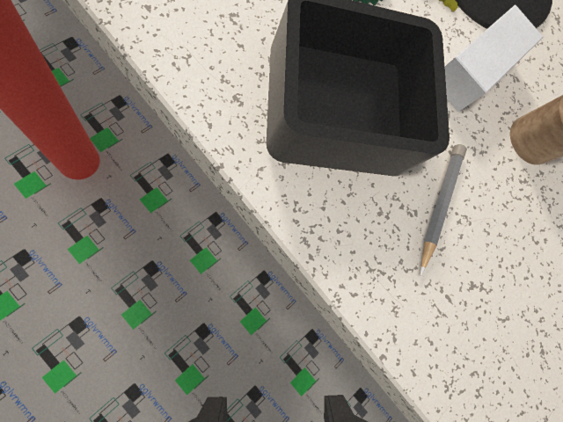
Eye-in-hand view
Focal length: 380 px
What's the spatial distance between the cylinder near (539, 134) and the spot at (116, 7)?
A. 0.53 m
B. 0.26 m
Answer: B
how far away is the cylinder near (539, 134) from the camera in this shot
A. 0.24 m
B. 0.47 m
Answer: A
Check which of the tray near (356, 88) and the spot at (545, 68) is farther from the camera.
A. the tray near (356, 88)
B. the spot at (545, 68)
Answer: B
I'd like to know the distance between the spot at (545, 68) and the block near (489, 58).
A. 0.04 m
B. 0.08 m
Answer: B
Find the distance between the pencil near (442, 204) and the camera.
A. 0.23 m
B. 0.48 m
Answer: A
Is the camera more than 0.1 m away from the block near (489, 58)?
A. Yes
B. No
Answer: A
